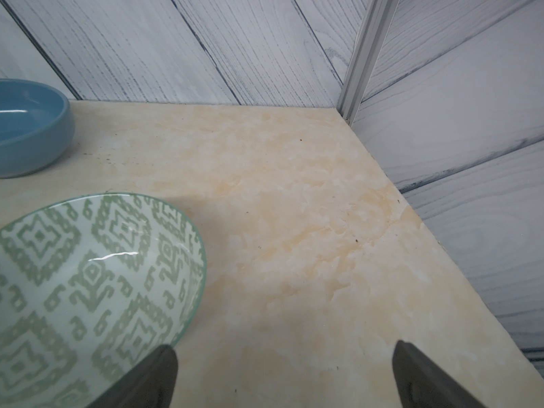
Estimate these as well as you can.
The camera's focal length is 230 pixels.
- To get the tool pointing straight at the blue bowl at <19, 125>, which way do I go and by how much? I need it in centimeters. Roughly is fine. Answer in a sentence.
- The gripper is lined up with the blue bowl at <19, 125> once it moves 28 centimetres to the left and 6 centimetres up.
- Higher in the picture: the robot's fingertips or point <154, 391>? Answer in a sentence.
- The robot's fingertips are higher in the picture.
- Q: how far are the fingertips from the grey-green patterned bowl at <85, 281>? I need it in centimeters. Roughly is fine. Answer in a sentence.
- The grey-green patterned bowl at <85, 281> lies roughly 14 centimetres from the fingertips.
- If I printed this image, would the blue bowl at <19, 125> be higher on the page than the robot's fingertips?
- Yes.
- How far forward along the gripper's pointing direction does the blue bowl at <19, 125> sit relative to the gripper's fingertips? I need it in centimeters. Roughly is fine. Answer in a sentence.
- Depth-wise, along the approach, the blue bowl at <19, 125> lies in front of the fingers by 19 centimetres.
